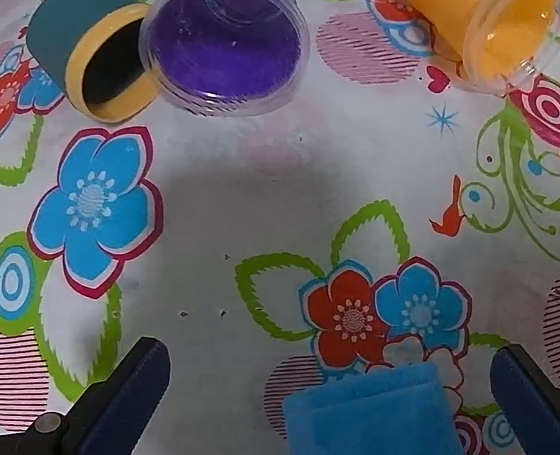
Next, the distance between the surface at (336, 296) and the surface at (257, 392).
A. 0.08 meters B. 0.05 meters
B
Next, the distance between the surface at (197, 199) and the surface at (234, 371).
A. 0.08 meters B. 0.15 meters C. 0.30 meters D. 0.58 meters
A
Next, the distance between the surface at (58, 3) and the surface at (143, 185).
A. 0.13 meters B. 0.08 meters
A
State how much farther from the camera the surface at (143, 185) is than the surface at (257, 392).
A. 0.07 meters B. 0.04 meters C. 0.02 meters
B
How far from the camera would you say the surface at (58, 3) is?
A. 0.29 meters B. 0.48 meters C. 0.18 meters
C
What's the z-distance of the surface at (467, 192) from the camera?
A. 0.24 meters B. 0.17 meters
B
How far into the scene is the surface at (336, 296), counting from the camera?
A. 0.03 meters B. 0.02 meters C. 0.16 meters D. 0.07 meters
C
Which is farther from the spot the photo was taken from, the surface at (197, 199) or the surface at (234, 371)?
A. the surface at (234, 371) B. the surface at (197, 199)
B
